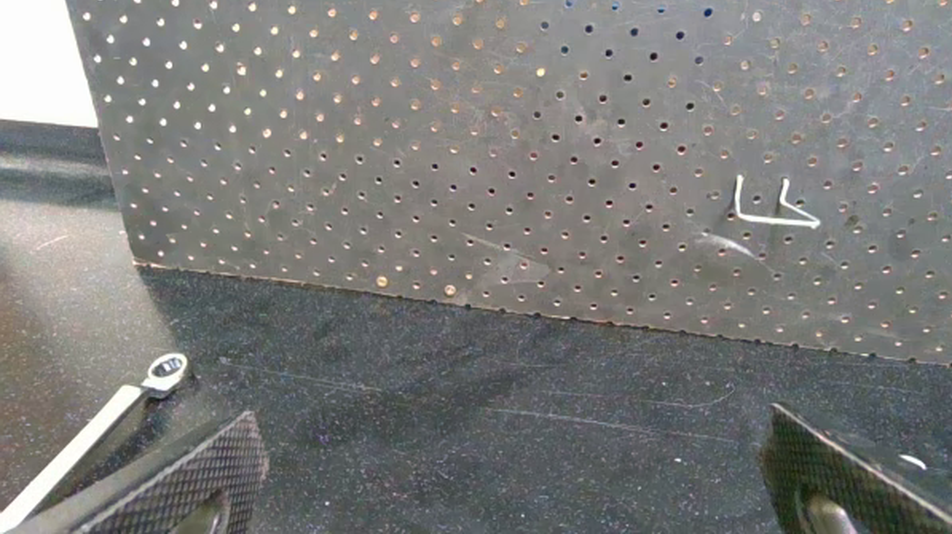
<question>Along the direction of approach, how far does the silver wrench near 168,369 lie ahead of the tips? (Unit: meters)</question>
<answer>About 0.167 meters</answer>
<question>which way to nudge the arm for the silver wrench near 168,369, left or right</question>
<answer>Left</answer>
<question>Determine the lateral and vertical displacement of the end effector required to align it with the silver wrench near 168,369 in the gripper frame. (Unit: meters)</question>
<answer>Left 0.217 meters, down 0.135 meters</answer>
